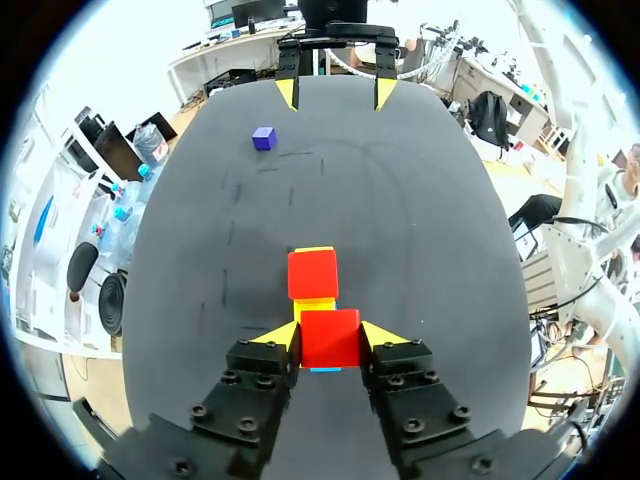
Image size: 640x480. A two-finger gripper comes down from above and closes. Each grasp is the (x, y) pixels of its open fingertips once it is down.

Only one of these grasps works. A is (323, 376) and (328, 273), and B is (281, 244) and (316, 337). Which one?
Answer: B

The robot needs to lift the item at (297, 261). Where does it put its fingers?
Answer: [[281, 284], [349, 282]]

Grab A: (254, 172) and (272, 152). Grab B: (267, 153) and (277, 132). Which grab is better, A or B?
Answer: B

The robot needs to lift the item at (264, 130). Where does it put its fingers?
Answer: [[260, 153], [279, 133]]

